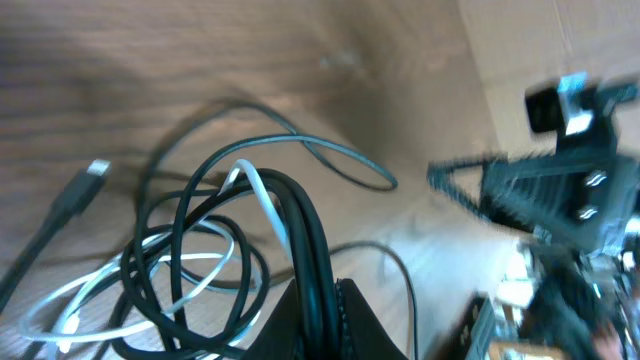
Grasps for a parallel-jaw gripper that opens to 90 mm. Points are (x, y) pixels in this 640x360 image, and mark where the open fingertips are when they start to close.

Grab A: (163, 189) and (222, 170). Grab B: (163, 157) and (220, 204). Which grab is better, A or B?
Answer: B

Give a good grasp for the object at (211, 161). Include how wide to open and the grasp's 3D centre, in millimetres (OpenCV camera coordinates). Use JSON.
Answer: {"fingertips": [[169, 157], [218, 200]], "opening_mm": 47, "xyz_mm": [-95, -1, 241]}

